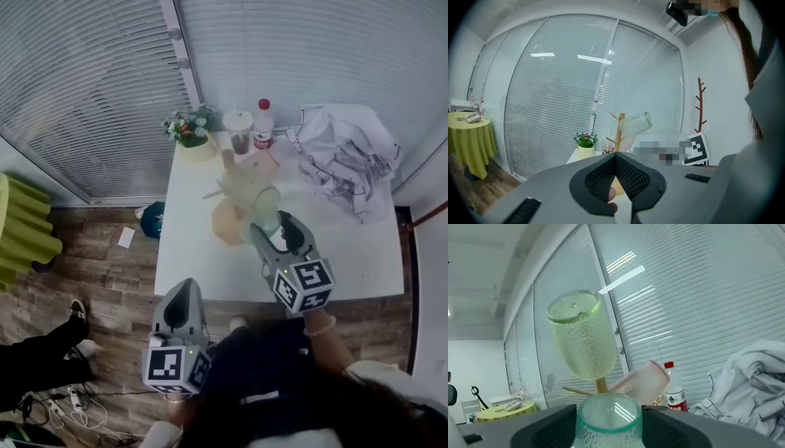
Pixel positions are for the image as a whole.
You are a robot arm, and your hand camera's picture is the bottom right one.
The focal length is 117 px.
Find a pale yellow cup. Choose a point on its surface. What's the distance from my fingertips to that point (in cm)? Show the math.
Where the fingertips would meet: pixel (600, 402), depth: about 10.7 cm
Pale yellow cup: pixel (583, 335), depth: about 10.5 cm
Ahead = object depth - fingertip depth = 10.5 - 10.7 = -0.2 cm
Right of the fingertips: about -1.5 cm
Down from the fingertips: about -6.5 cm
Total distance = sqrt(ahead^2 + right^2 + down^2) = sqrt((-0.2)^2 + (-1.5)^2 + (-6.5)^2) = 6.7 cm
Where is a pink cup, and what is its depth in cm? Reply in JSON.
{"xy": [641, 379], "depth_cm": 19.1}
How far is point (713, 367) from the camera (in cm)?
36.7
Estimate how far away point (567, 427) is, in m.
0.074
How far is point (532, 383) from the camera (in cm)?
139.6
